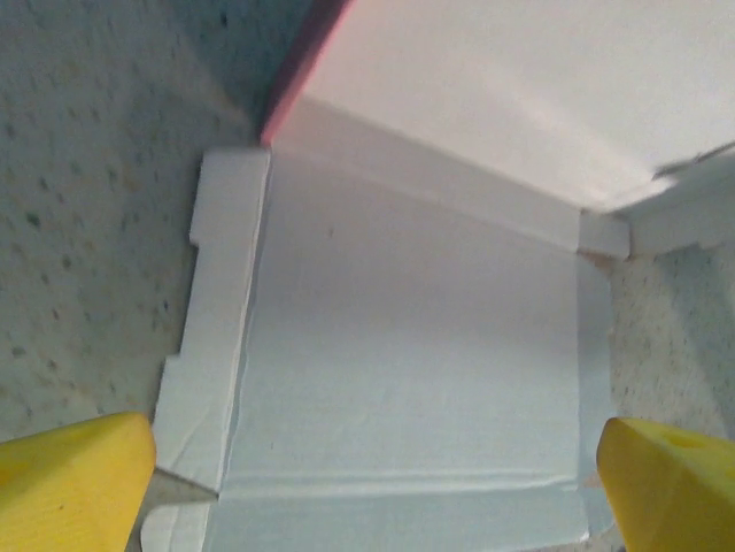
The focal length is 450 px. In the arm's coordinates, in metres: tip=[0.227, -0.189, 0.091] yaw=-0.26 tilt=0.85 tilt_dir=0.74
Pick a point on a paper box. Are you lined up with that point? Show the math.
Paper box: at (386, 382)
Where the gripper would land if it went straight down: (256, 410)
Error right in the picture ≈ 0.054 m
Error up in the picture ≈ 0.010 m
Picture right, in the arm's axes = (cos(yaw), sin(yaw)) = (cos(-0.26), sin(-0.26)) = (0.966, -0.257)
Picture up, in the arm's axes = (-sin(yaw), cos(yaw)) = (0.257, 0.966)
Move = error right * picture right + error up * picture up = 0.054 * (0.966, -0.257) + 0.010 * (0.257, 0.966) = (0.055, -0.004) m
Target = tip + move = (0.227, -0.189) + (0.055, -0.004) = (0.282, -0.193) m
Distance to move = sqrt(0.055^2 + (-0.004)^2) = 0.055 m
Lined up (within 0.02 m)? 0.055 >= 0.02, so no
